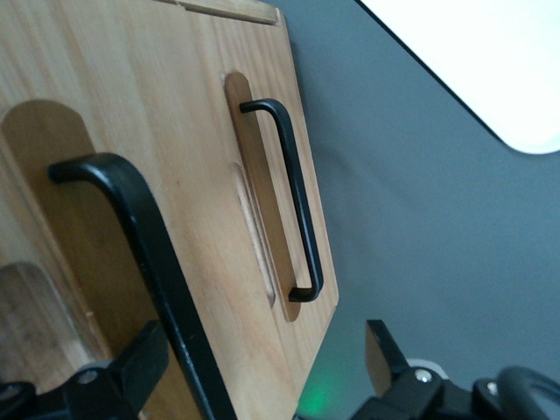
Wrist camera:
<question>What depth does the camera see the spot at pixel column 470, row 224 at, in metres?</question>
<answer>0.338 metres</answer>
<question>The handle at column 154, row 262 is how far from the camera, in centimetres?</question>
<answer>11.4 centimetres</answer>
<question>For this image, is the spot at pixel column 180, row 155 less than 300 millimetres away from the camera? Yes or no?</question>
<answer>Yes</answer>
